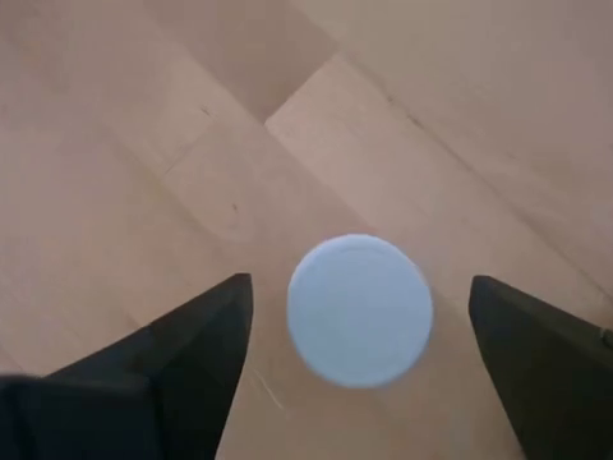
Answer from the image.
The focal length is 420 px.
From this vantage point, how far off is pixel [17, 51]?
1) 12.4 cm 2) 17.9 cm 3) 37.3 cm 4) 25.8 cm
2
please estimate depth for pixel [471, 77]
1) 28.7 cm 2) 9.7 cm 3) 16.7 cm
3
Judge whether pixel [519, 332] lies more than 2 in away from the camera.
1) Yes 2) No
1
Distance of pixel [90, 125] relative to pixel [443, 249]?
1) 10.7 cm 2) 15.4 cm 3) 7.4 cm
2
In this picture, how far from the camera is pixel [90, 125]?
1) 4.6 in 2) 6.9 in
2
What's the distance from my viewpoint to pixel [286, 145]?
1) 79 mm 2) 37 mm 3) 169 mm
3
